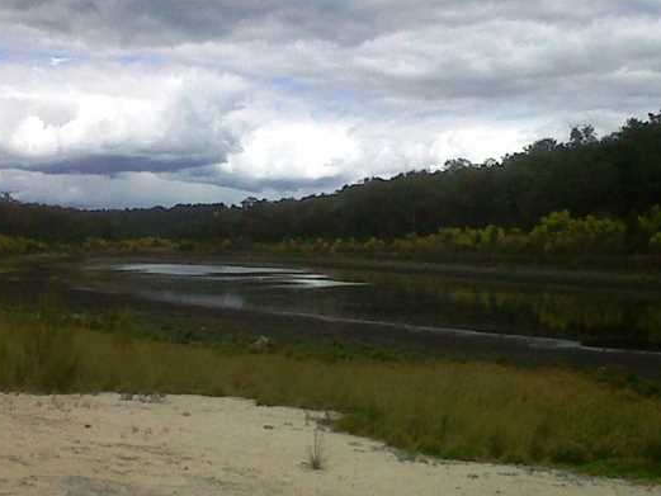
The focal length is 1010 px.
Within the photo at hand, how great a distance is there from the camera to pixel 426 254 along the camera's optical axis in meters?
79.5

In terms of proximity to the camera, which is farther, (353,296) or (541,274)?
(541,274)

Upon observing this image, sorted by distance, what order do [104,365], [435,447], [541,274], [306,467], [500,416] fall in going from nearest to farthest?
[306,467] < [435,447] < [500,416] < [104,365] < [541,274]

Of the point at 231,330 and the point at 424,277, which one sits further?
the point at 424,277

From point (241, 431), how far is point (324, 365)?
8.96 metres

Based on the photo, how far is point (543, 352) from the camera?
26765mm

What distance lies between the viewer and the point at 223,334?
27987 mm

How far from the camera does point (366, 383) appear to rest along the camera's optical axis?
15.8 metres

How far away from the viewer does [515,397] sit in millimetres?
14934

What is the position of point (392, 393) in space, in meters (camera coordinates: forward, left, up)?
(14.10, -0.87, -2.04)

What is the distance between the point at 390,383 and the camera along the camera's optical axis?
15930 mm

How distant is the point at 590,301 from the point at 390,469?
1418 inches

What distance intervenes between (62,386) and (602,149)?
67655 millimetres

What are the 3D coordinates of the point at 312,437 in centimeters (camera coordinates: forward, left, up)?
(1060, 19, -200)

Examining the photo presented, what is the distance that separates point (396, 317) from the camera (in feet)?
118

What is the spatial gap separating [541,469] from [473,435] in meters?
1.24

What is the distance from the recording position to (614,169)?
232ft

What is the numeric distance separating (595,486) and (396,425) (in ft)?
8.73

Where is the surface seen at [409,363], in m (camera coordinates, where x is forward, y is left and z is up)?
(21.85, -1.70, -2.50)

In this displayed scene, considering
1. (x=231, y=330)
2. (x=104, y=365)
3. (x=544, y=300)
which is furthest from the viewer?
(x=544, y=300)

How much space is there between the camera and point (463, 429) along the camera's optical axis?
11.3 metres

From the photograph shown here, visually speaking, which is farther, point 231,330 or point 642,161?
point 642,161

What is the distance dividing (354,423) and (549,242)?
55.9 m
